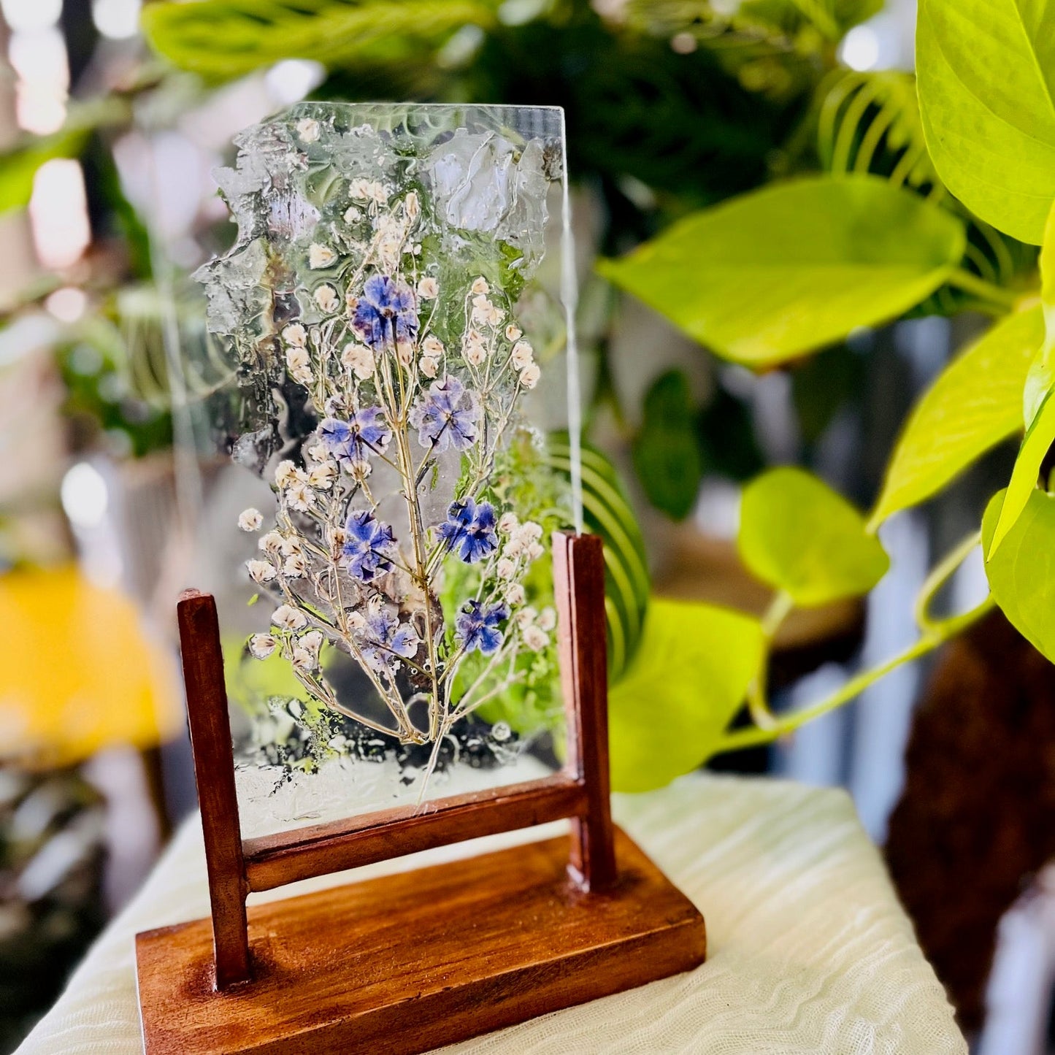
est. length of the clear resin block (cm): 15.7
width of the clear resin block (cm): 8.0
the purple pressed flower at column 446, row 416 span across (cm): 1.7
